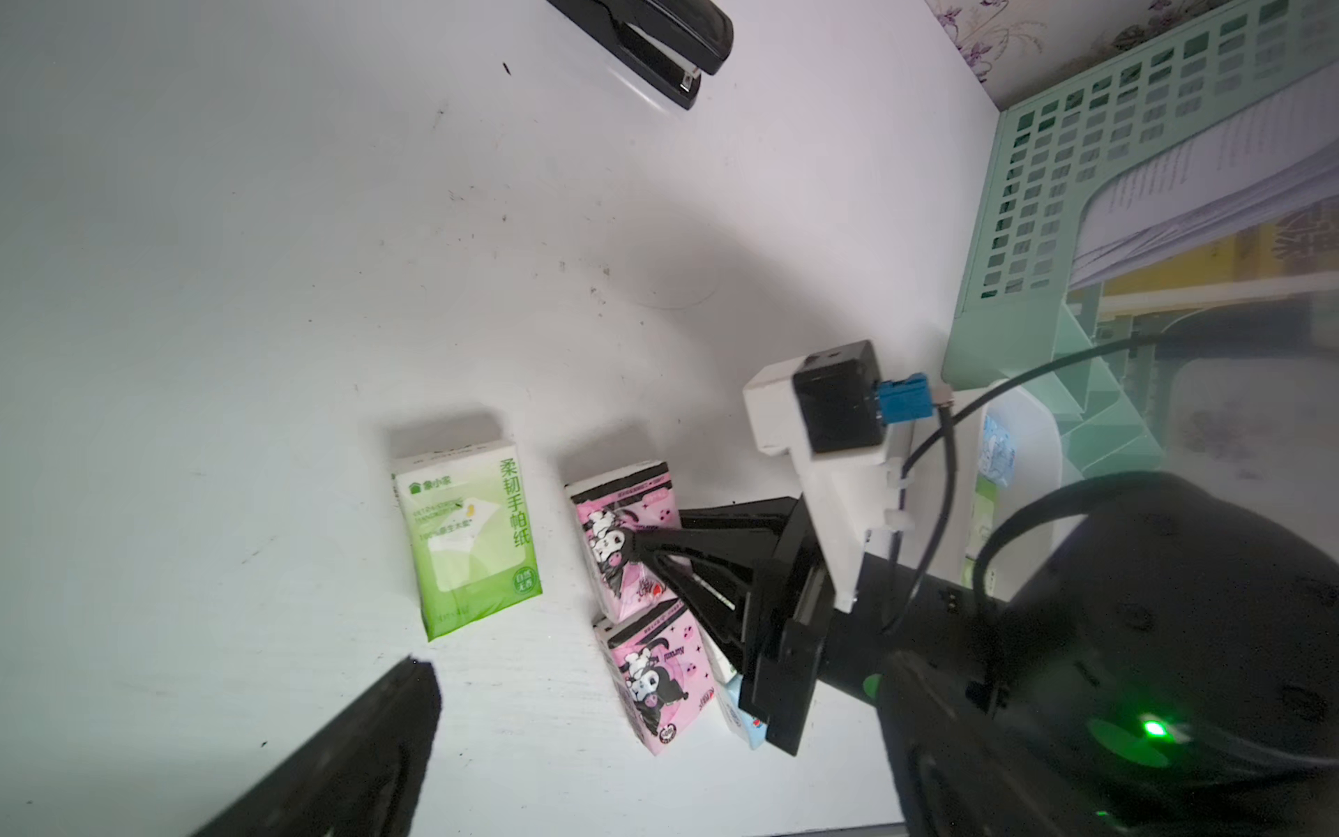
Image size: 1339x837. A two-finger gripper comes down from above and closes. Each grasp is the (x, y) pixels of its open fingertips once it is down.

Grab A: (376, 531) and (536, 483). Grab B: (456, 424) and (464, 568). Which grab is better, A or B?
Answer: A

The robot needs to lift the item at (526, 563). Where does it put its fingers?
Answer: [[382, 553], [538, 504]]

